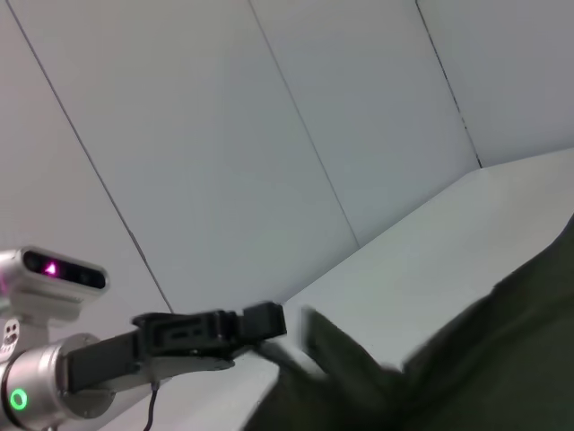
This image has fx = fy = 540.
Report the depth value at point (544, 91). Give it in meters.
It's about 1.024 meters away.

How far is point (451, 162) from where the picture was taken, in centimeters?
120.1 centimeters, roughly.

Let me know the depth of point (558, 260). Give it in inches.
About 24.2 inches.

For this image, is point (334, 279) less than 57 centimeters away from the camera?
no

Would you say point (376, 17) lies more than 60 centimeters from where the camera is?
yes

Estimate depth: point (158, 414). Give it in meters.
The camera is 0.723 meters from point (158, 414).

